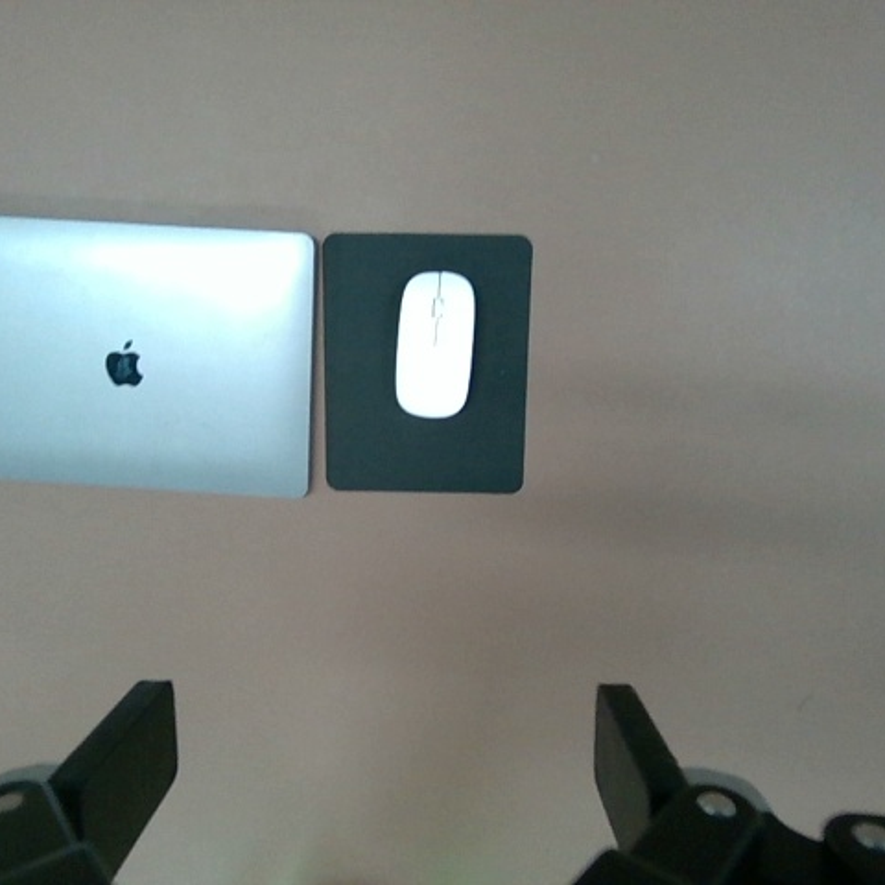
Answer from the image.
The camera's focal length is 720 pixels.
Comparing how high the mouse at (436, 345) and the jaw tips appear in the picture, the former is higher.
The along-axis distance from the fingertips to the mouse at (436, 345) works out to 415 millimetres.
